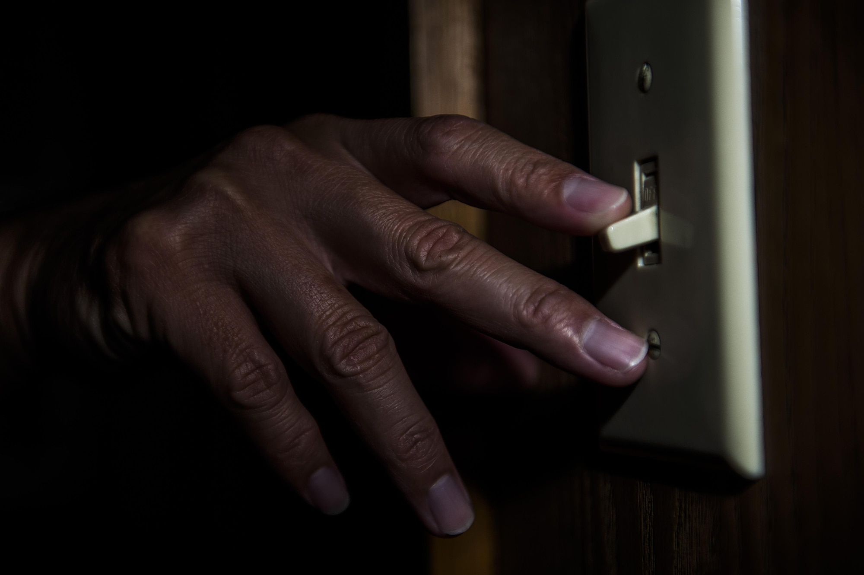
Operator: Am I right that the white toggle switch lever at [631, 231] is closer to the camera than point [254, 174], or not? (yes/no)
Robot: Yes
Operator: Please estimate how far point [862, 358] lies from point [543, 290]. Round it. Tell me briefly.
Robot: Between point [862, 358] and point [543, 290], the distance is 8 cm.
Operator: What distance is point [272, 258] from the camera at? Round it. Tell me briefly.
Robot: Measured from the camera, point [272, 258] is 17 cm away.
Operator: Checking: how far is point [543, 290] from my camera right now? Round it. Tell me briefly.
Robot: In camera coordinates, point [543, 290] has a depth of 15 cm.
